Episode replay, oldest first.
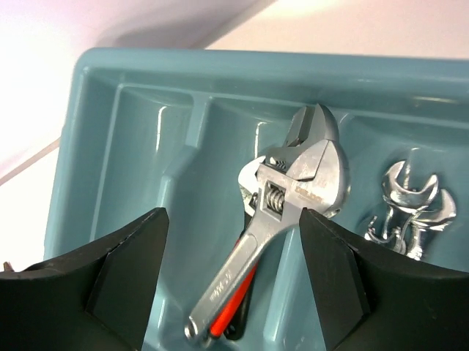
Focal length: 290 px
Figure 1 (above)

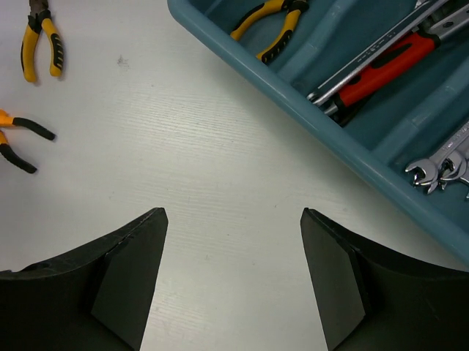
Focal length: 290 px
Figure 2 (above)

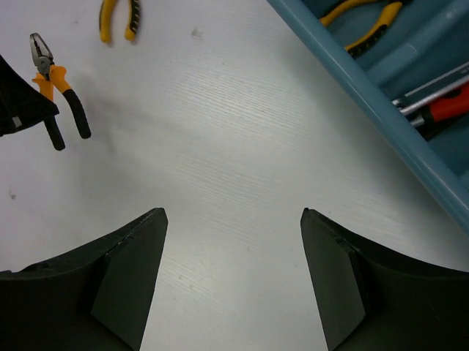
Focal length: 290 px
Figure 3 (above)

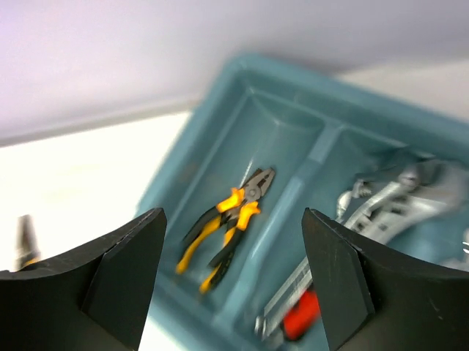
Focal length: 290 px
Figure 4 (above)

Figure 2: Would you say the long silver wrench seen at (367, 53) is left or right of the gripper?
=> I'm going with right.
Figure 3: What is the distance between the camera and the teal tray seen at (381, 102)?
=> Estimated at 21.7 cm.
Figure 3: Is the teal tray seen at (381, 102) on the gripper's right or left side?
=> My answer: right.
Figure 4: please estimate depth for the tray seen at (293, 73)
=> It's about 31.9 cm away.
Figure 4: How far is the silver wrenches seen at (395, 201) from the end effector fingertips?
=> Looks like 21.0 cm.
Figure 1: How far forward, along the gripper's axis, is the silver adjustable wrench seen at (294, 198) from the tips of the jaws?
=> Around 3.2 cm forward.
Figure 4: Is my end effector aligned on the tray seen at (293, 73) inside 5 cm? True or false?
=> false
